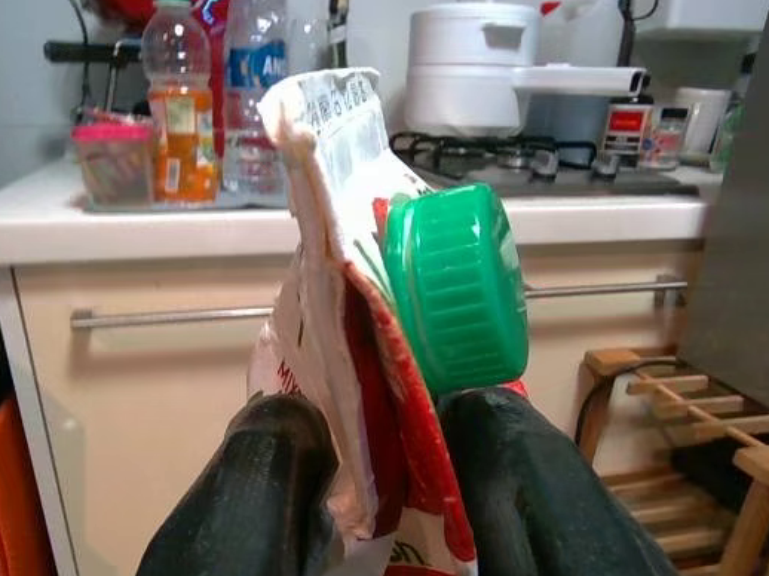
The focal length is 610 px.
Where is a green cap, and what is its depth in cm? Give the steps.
Location: (452, 259)
Edge pixels: (437, 193), (478, 386)
Size in pixels = √((478 − 437)² + (386 − 193)²) = 197 px
True size ≈ 2.6 cm
Depth = focal length × true size ÷ size in pixels = 610 × 2.6 ÷ 197 = 8.1 cm
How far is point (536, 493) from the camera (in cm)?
6.4
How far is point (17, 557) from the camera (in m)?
0.561
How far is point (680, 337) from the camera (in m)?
0.645
